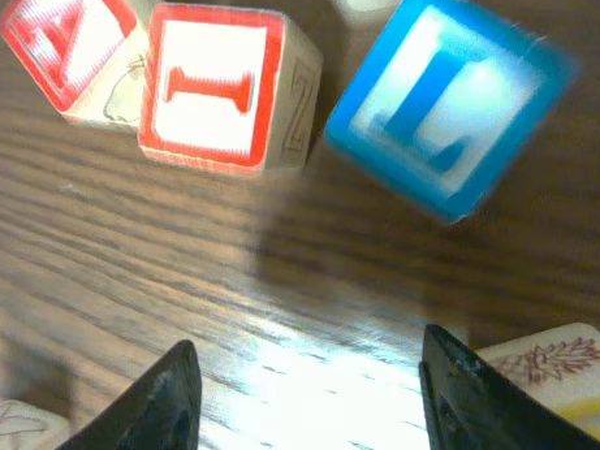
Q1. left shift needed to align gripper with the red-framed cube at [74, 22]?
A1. Yes

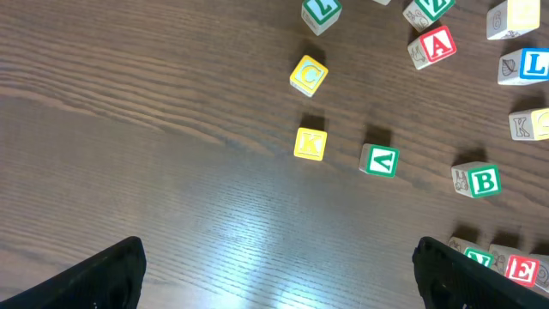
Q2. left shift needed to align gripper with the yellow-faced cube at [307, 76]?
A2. No

